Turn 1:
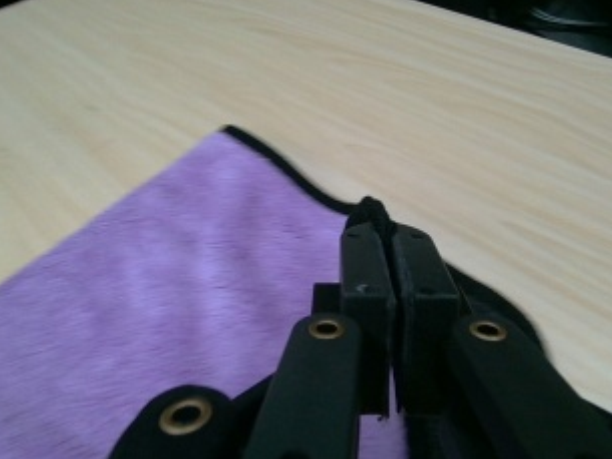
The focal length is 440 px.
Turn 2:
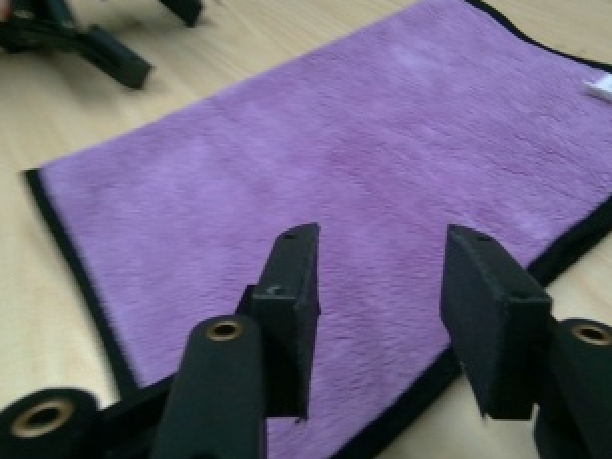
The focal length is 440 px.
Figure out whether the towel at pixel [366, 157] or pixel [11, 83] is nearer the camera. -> towel at pixel [366, 157]
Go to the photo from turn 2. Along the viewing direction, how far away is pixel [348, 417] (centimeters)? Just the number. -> 14.9
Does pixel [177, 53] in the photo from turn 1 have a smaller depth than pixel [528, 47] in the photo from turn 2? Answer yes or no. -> No
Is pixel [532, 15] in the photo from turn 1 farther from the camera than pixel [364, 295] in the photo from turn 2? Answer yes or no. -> Yes
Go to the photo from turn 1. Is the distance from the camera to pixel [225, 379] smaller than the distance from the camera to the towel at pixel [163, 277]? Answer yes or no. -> Yes
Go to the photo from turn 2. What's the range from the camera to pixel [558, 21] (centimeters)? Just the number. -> 30.4
